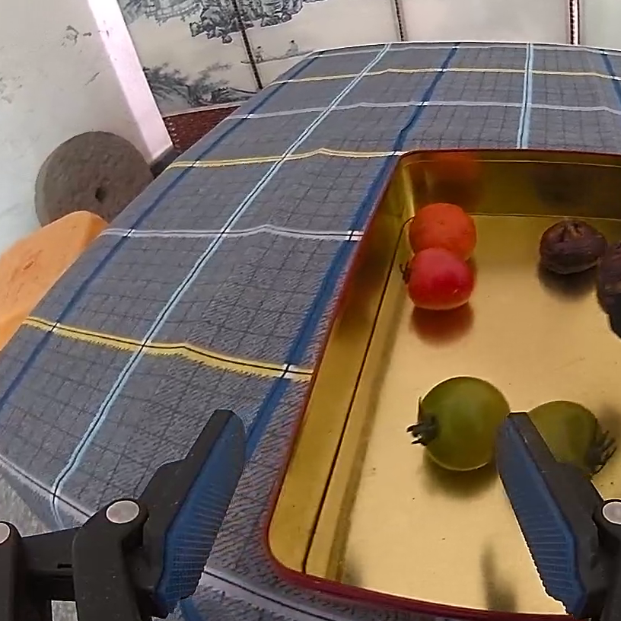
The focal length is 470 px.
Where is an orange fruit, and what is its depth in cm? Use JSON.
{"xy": [440, 224], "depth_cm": 24.6}
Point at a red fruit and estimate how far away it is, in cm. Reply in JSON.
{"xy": [440, 279], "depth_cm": 22.3}
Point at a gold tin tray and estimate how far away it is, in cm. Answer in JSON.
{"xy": [367, 520], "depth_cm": 17.1}
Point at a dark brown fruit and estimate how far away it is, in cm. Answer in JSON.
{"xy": [571, 245], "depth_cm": 23.1}
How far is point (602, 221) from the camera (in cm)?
26.6
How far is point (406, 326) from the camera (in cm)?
23.9
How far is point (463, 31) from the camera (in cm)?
97.5
